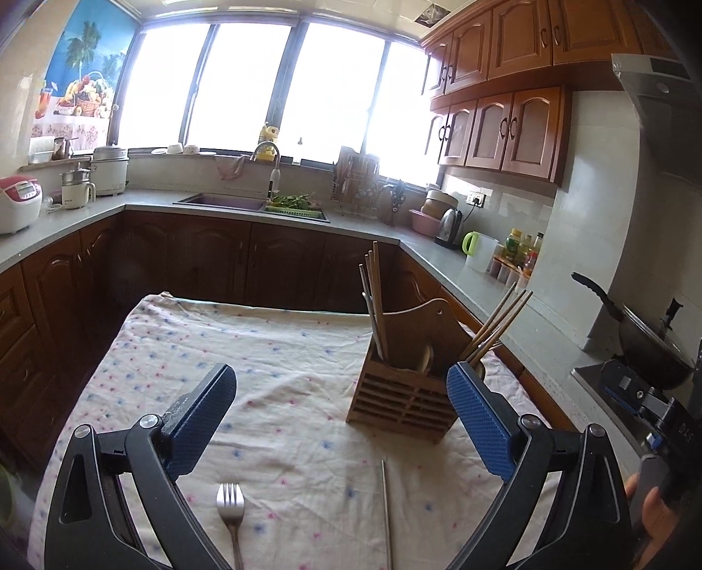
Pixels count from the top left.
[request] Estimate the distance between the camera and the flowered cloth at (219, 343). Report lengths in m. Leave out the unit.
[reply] 0.419
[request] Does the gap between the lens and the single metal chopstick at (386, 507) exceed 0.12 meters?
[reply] Yes
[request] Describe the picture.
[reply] A gripper with blue pads reaches over a cloth-covered table holding a fork, a thin stick and a slatted wooden utensil holder, with counters, cabinets and bright windows behind.
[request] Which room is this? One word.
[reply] Kitchen
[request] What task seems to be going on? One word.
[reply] Tidying
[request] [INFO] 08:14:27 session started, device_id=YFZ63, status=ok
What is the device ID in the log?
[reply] YFZ63
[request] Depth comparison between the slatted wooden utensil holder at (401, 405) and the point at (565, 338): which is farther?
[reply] point at (565, 338)
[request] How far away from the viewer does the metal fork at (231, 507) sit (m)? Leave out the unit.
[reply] 0.180
